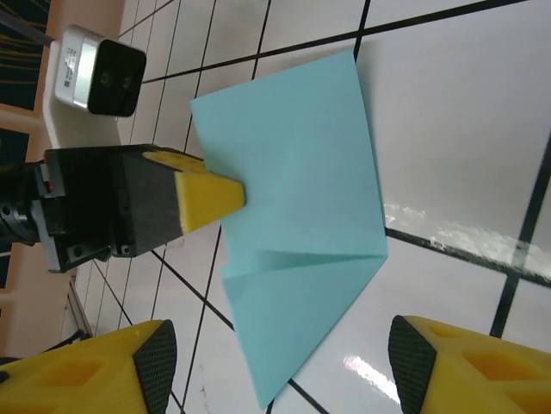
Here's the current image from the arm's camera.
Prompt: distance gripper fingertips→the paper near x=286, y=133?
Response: approximately 118 millimeters

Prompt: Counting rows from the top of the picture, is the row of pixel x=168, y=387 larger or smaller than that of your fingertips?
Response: larger

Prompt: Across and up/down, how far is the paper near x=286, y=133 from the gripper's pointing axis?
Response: 3 millimeters right, 28 millimeters up

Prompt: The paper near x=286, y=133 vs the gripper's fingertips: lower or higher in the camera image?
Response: higher

